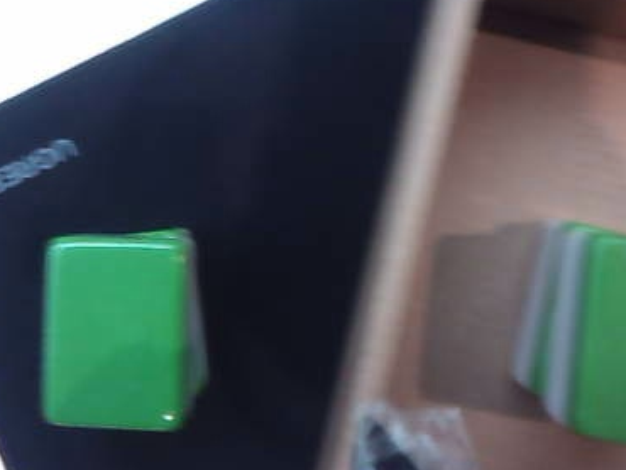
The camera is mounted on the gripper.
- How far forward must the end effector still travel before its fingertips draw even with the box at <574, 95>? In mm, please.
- 128 mm
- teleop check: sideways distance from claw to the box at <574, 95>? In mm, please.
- right: 108 mm
